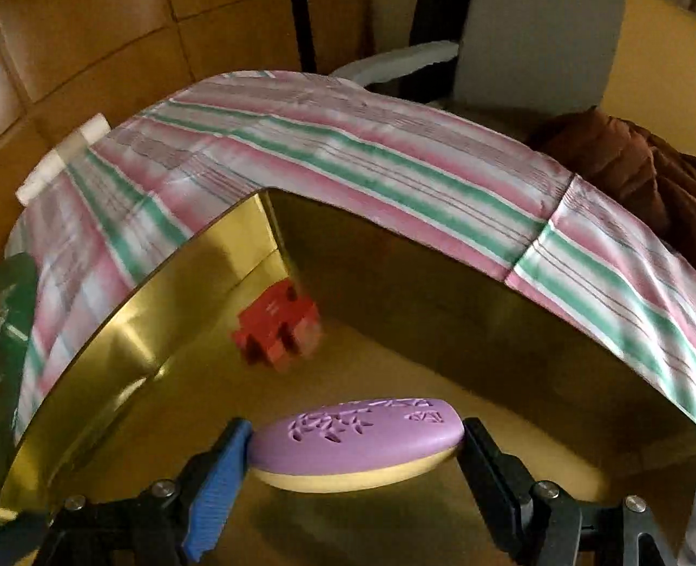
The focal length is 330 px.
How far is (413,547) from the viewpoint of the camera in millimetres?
110

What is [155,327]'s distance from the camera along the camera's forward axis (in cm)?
16.6

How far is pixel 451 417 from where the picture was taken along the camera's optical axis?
0.336 feet

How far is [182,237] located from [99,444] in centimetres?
17.4

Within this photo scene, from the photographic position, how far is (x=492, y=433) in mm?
138

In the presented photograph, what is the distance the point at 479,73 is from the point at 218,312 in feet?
2.82

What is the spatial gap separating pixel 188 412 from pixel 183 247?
0.09 metres

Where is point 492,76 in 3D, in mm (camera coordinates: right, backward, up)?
(355, -669, 541)

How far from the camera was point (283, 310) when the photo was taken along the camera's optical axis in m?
0.17

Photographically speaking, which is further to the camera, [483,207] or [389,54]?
[389,54]

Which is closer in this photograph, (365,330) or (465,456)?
(465,456)

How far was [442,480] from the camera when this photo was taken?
5.04 inches

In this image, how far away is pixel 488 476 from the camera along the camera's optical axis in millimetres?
76

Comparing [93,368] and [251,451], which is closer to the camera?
[251,451]

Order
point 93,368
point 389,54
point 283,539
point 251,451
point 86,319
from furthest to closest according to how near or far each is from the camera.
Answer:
point 389,54, point 86,319, point 93,368, point 283,539, point 251,451

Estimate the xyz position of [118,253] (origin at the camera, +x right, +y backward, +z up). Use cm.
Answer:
(-20.0, -24.1, 3.3)

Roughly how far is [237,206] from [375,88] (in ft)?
1.74

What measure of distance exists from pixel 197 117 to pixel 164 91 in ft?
1.35

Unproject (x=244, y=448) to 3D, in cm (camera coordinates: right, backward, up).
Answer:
(-3.5, -9.8, -5.5)

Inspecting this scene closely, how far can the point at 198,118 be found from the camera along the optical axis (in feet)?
1.39

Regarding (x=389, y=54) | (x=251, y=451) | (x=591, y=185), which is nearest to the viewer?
(x=251, y=451)

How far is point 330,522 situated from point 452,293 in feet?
0.40

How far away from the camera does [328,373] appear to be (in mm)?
166
